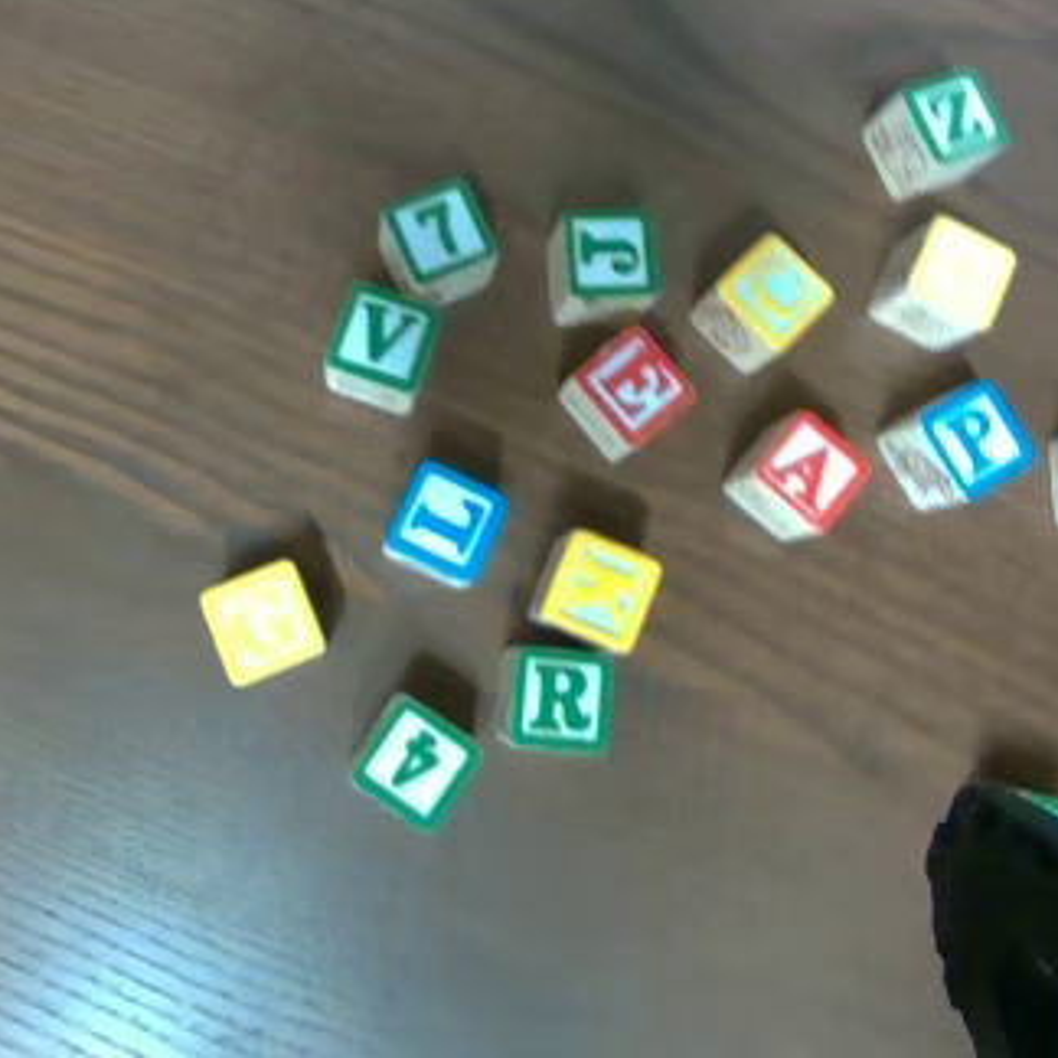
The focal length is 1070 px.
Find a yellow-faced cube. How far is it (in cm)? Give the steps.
Pixel: (256, 605)
Edge pixels: (245, 576), (281, 671)
Size in pixels = √((281 - 245)² + (671 - 576)²) = 102 px
Real size ≈ 3.0 cm
Distance from the camera = focal length × real size / size in pixels = 1070 × 3.0 / 102 = 31.5 cm
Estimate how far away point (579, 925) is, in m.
0.340
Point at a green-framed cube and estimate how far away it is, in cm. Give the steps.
Pixel: (380, 357)
Edge pixels: (364, 399), (401, 298)
Size in pixels = √((401 - 364)² + (399 - 298)²) = 108 px
Real size ≈ 3.4 cm
Distance from the camera = focal length × real size / size in pixels = 1070 × 3.4 / 108 = 33.7 cm
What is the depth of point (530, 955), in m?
0.338
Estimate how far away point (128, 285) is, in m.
0.366
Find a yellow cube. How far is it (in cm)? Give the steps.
Pixel: (595, 589)
Edge pixels: (550, 572), (648, 611)
Size in pixels = √((648 - 550)² + (611 - 572)²) = 105 px
Real size ≈ 3.2 cm
Distance from the camera = focal length × real size / size in pixels = 1070 × 3.2 / 105 = 32.6 cm
